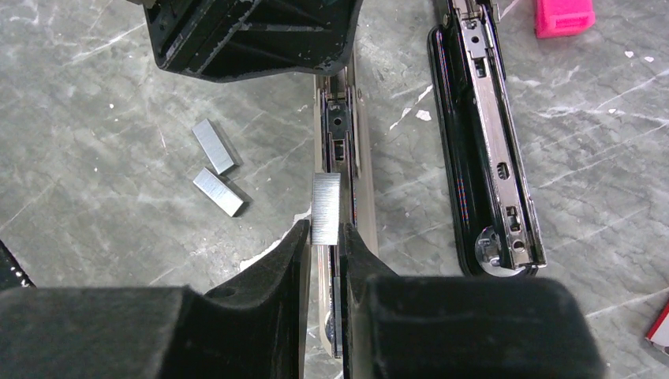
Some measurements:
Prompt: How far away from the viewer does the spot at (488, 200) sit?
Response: 0.173 m

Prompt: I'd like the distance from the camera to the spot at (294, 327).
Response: 0.087 m

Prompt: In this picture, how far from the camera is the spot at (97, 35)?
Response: 0.240 m

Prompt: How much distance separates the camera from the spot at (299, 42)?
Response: 0.125 m

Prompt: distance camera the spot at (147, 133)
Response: 0.226 m

